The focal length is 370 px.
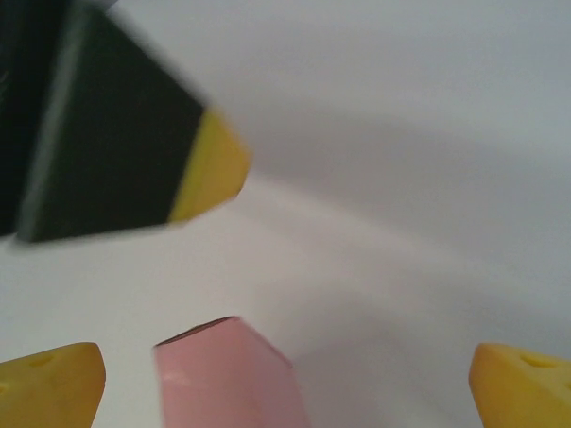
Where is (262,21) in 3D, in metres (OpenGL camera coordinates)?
(-0.032, 0.264, -0.505)

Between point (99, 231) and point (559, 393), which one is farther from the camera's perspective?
point (99, 231)

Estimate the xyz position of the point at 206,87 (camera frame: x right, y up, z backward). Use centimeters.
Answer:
(-9.7, 15.6, -45.5)

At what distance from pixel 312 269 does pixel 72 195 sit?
0.674 ft

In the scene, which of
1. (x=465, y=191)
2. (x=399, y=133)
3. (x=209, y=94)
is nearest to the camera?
(x=465, y=191)

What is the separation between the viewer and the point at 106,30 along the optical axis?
84 mm

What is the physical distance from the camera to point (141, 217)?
0.339 ft

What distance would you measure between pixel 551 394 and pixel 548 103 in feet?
1.022

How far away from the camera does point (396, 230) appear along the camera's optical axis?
27.6 cm

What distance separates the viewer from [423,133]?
319 mm

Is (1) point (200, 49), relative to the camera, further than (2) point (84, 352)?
Yes

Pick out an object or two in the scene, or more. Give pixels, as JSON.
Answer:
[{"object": "paper box", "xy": [233, 388]}]

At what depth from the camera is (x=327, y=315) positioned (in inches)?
10.05

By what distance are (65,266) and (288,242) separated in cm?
21.4

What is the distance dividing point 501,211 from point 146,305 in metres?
0.279

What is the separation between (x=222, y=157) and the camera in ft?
0.380

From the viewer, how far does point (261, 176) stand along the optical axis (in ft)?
1.135

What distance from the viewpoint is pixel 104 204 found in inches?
3.81
